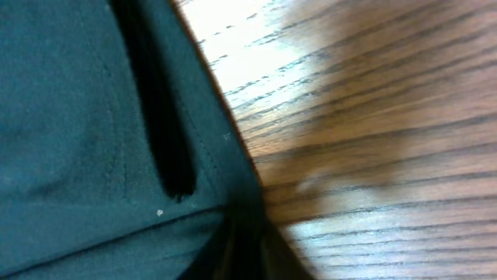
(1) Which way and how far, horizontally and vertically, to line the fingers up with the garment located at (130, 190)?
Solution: Left: 0.048 m, up: 0.009 m
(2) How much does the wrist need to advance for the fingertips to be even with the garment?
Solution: 0.013 m
